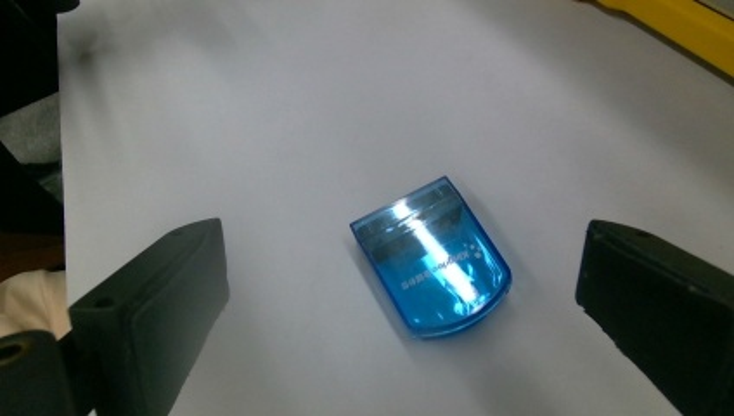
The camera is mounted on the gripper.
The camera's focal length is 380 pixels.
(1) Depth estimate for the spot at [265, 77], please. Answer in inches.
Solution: 10.1 inches
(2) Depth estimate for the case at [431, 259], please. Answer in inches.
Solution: 6.1 inches
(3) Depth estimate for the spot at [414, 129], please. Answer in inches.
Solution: 8.4 inches
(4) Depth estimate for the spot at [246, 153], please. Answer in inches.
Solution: 8.8 inches
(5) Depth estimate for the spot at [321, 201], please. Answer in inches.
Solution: 7.9 inches
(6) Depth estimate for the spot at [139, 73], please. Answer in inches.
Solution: 11.0 inches
